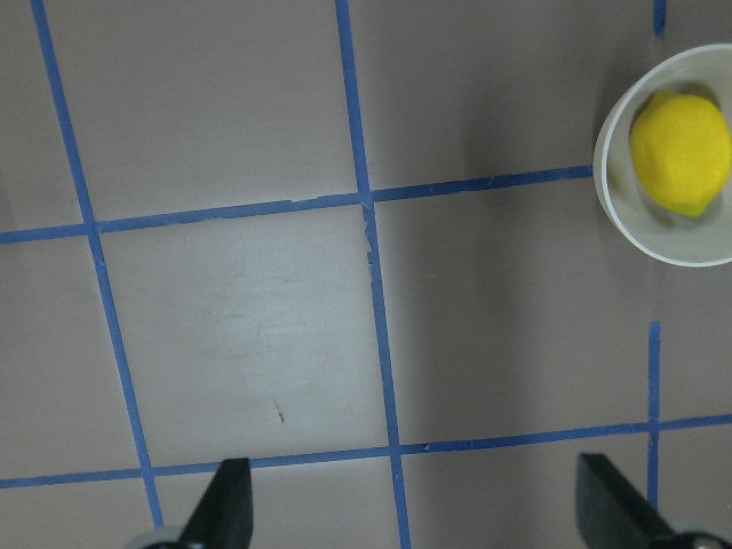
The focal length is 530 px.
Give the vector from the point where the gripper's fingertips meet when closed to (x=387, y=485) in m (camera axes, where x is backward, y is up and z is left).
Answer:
(-0.353, -0.145, -0.005)

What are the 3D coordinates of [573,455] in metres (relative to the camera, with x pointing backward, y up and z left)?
(-0.501, -0.169, -0.193)

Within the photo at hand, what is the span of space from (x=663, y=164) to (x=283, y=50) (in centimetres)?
30.2

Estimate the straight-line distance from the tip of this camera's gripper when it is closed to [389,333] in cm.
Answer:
31.8

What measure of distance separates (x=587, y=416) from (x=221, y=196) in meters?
0.39

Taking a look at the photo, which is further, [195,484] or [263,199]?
[195,484]

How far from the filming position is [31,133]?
44.3 cm

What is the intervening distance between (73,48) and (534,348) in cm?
46.3

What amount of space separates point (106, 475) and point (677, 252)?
0.55 meters

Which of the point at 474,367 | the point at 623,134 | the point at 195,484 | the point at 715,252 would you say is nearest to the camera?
the point at 715,252

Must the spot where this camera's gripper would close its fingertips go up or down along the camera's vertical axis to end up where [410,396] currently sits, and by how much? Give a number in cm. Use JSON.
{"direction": "down", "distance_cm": 5.3}

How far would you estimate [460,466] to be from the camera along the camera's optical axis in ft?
1.66

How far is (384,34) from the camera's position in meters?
0.42

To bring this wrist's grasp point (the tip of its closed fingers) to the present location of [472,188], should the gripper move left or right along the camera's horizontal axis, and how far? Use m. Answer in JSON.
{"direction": "right", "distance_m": 0.075}

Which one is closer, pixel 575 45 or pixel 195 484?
pixel 575 45

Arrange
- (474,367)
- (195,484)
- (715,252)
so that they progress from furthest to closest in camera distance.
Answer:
1. (195,484)
2. (474,367)
3. (715,252)

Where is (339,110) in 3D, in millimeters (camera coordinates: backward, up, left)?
(-433, 136, 24)

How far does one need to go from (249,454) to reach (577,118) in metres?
0.42

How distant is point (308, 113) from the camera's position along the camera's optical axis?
0.43 metres

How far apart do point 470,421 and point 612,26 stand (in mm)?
354

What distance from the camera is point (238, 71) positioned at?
1.403 ft

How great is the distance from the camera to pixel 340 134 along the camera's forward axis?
43.8cm

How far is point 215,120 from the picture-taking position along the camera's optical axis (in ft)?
1.43

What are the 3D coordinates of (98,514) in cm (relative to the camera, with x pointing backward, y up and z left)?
(-52.9, -23.8, 27.0)

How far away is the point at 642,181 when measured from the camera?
1.344 ft

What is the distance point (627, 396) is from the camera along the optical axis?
0.49 metres
